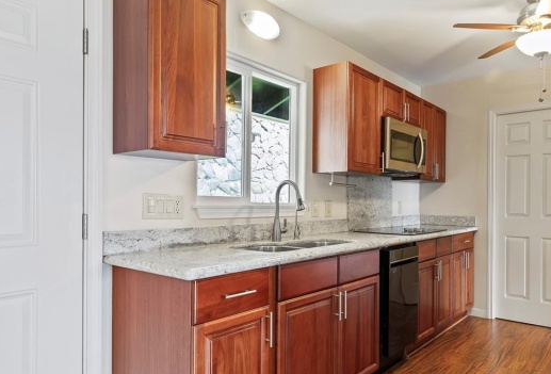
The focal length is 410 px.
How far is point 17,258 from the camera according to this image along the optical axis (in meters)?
1.74

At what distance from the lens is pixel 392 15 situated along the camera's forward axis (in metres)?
2.85

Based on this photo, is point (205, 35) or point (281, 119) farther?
point (281, 119)

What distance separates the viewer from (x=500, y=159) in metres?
3.77

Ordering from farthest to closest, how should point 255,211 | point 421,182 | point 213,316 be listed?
point 421,182, point 255,211, point 213,316

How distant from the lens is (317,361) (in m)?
1.99

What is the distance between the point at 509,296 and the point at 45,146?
3.90m

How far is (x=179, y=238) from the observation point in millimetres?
2198

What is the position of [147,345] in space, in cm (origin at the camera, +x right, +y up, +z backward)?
(-51, -65, -170)

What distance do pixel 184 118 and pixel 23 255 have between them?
84 centimetres

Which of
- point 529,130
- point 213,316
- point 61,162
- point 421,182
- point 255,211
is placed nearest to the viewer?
point 213,316

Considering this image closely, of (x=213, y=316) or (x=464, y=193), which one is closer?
(x=213, y=316)

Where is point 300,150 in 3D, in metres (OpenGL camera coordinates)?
(0.19, 0.26, -2.98)

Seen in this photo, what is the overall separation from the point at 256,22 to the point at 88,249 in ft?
5.28

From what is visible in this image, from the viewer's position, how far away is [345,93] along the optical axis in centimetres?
288

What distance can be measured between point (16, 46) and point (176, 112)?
61cm

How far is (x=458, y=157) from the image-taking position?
4.06 m

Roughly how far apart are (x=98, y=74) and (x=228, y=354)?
1340mm

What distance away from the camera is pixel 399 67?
3.88m

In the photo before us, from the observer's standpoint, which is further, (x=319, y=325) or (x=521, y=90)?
(x=521, y=90)

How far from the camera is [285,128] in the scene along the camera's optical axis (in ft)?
9.71

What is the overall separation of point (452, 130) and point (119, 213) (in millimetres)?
3435

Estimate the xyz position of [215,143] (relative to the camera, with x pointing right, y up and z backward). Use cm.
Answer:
(-27, 21, -205)
